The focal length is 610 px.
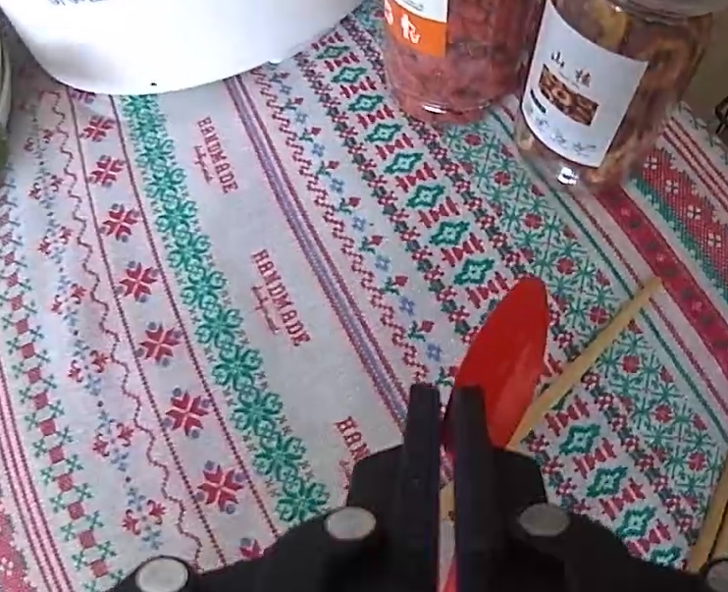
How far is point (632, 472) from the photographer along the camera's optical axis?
0.614 ft

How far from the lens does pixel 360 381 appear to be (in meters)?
0.208

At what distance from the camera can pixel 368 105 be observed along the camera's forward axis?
25.3 centimetres

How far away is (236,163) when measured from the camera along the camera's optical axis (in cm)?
24.6

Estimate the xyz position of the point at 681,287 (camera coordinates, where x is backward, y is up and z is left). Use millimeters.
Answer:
(-211, 2, -122)

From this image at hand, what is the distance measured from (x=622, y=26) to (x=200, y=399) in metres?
0.184

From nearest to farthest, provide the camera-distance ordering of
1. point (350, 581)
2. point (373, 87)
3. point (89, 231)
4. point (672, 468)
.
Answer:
1. point (350, 581)
2. point (672, 468)
3. point (89, 231)
4. point (373, 87)

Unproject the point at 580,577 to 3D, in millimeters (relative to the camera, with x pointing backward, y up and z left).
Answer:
(-63, -34, -25)

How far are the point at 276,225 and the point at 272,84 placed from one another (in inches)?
2.88

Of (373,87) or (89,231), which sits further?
(373,87)

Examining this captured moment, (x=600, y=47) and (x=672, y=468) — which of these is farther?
(x=672, y=468)

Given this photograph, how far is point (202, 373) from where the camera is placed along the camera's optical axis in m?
0.212

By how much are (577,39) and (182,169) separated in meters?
0.166

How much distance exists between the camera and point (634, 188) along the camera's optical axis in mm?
231

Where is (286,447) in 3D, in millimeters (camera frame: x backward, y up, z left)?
(-202, -52, 27)

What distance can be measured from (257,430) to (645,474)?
5.31 inches

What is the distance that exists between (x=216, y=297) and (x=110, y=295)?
46 mm

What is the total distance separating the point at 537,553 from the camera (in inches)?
2.74

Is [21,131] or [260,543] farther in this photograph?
[21,131]

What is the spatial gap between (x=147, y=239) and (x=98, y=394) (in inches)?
2.58

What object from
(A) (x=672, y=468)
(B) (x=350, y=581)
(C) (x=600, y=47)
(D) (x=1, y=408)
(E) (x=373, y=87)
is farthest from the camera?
(E) (x=373, y=87)

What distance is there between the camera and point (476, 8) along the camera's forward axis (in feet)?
0.604

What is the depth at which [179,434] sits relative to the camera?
20.5 cm
